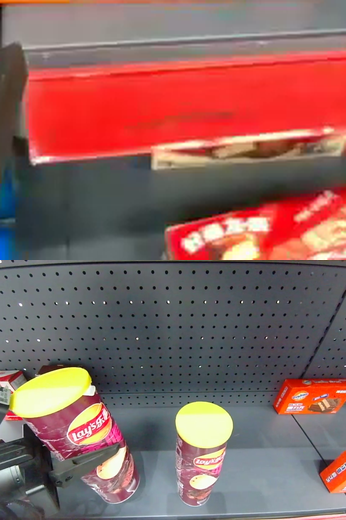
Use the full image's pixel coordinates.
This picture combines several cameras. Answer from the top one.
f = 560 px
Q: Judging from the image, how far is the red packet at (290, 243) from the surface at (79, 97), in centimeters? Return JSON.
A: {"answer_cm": 33.5}
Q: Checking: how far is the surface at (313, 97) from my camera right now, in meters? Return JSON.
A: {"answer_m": 0.251}
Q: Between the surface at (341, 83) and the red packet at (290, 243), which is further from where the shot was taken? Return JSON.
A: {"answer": "red packet at (290, 243)"}
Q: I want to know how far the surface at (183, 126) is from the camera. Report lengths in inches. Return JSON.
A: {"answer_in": 9.7}
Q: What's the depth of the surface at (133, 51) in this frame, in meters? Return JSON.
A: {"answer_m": 0.234}
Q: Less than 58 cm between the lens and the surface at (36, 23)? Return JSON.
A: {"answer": true}
